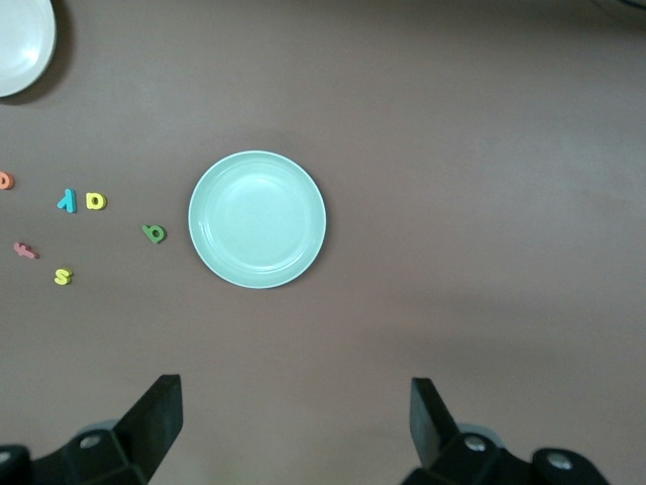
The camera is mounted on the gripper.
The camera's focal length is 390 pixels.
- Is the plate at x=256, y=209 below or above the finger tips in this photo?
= above
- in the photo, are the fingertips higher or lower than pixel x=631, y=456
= higher
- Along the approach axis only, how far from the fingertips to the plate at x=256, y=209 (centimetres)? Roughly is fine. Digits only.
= 43
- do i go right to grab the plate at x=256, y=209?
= no
